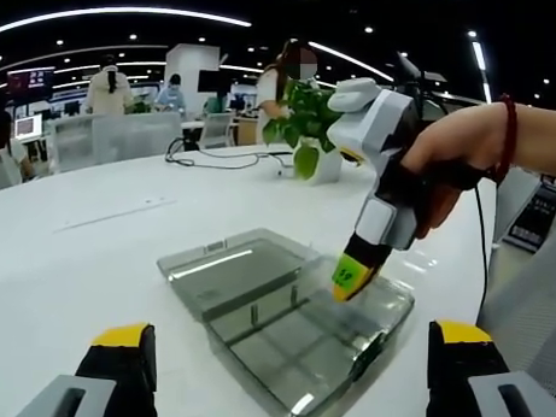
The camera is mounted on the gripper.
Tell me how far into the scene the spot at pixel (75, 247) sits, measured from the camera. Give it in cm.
I'd estimate 31.9 centimetres.
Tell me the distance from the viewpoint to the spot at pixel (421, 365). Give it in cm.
Maybe 18.0 centimetres.
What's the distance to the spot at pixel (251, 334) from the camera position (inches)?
Roughly 8.7 inches.
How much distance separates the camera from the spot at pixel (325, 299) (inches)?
Maybe 10.8 inches.
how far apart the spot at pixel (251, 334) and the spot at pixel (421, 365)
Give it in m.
Around 0.170 metres, point to point.
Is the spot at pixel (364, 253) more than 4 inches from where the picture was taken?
Yep.
